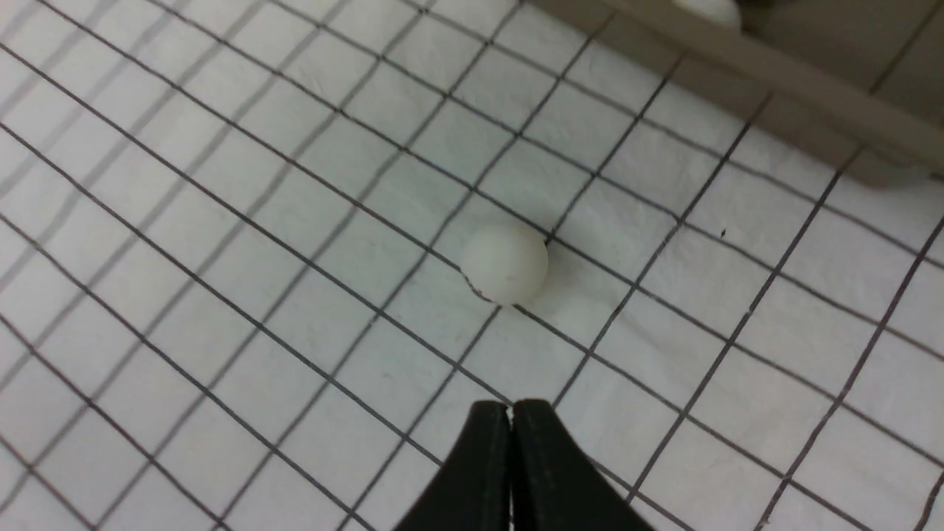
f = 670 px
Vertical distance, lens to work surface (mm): 324
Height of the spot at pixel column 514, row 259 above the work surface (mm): 26
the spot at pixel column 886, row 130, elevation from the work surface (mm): 18
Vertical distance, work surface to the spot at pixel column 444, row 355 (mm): 0
